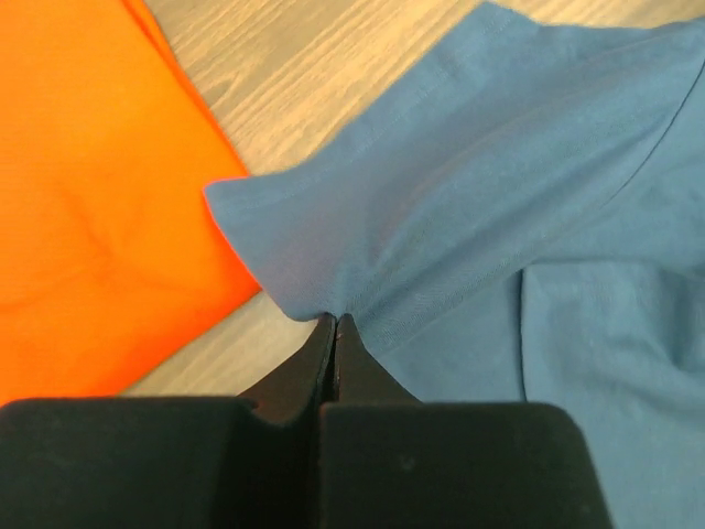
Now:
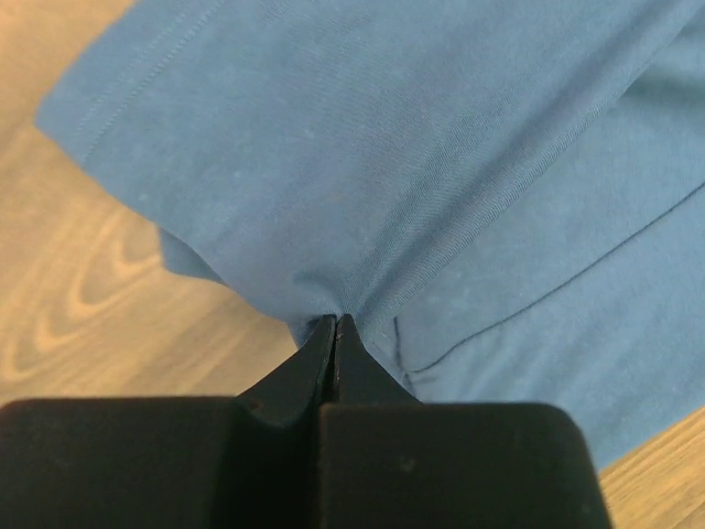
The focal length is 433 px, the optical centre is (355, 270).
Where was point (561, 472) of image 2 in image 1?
on the gripper
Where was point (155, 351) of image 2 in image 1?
out of view
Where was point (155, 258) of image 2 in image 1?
hidden
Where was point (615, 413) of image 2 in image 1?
out of view
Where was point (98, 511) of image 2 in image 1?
on the gripper
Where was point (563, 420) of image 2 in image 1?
on the gripper
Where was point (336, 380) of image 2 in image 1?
on the gripper
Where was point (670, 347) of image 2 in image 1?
out of view
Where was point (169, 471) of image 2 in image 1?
on the gripper
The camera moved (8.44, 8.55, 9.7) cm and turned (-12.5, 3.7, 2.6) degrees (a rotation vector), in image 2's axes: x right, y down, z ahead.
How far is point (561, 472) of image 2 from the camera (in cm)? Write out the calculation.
In image 1: it moves with the camera, so can't triangulate
Depth by eye ≈ 3.0 cm
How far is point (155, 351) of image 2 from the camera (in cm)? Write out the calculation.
In image 1: out of view, so can't triangulate
Depth by eye ≈ 18.4 cm
